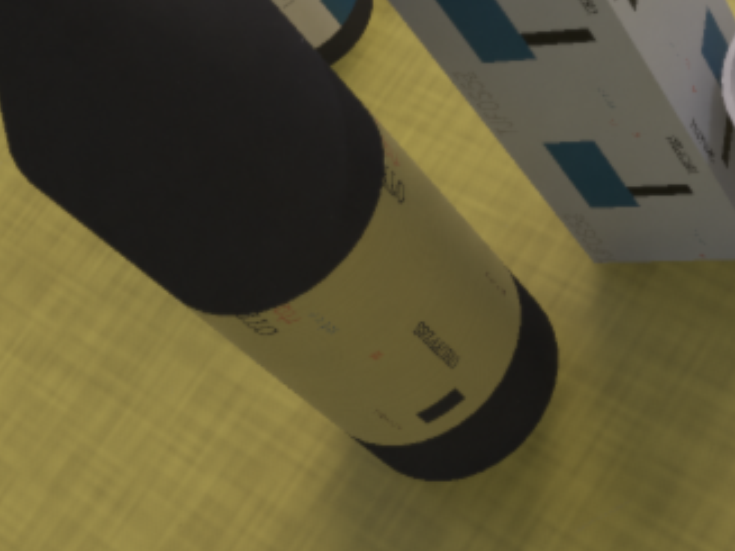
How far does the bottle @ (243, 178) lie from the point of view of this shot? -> 52.3 cm
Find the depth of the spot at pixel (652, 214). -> 66.1 cm
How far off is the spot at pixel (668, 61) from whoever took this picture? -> 58.4 cm
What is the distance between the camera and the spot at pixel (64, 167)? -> 51.4 cm
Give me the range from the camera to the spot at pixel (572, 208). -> 66.9 cm
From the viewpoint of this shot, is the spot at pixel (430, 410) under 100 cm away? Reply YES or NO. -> YES
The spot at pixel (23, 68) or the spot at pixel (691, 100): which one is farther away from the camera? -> the spot at pixel (691, 100)
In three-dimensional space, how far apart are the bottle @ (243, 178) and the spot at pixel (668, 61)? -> 15.4 cm
